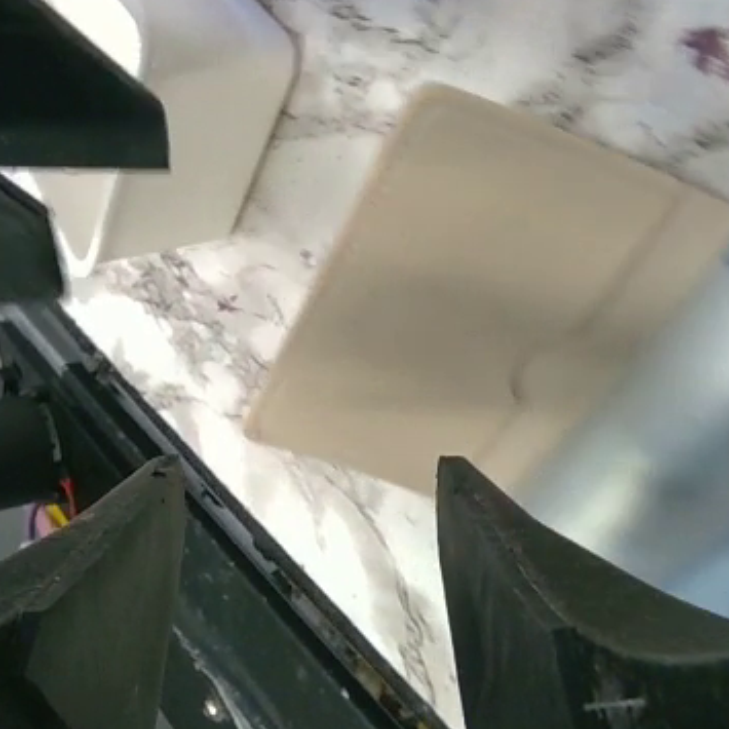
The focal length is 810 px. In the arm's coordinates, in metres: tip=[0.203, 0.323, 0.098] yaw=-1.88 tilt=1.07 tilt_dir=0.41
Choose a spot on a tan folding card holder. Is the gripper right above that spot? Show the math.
Tan folding card holder: pixel (508, 259)
Spot straight below the gripper: (560, 414)
Gap right in the picture ≈ 0.000 m
Gap up in the picture ≈ 0.038 m
Picture right, in the arm's axes = (cos(yaw), sin(yaw)) = (cos(-1.88), sin(-1.88)) = (-0.304, -0.953)
Picture up, in the arm's axes = (-sin(yaw), cos(yaw)) = (0.953, -0.304)
Move = gap right × picture right + gap up × picture up = 0.000 × (-0.304, -0.953) + 0.038 × (0.953, -0.304) = (0.036, -0.012) m
Target = tip + move = (0.203, 0.323) + (0.036, -0.012) = (0.239, 0.311) m
Distance to move = √(0.036² + (-0.012)²) = 0.038 m
Lined up (within 0.02 m)? 0.038 ≥ 0.02, so no
